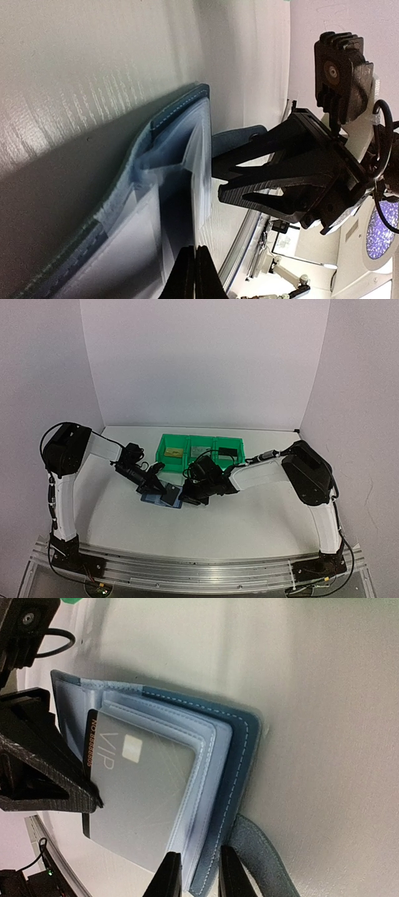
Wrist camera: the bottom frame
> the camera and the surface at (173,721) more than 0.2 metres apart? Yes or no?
No
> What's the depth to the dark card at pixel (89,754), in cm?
About 10.3 centimetres
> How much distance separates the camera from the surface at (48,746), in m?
About 0.105 metres
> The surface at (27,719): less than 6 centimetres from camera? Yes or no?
No
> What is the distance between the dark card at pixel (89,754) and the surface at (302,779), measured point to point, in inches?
About 3.7 inches
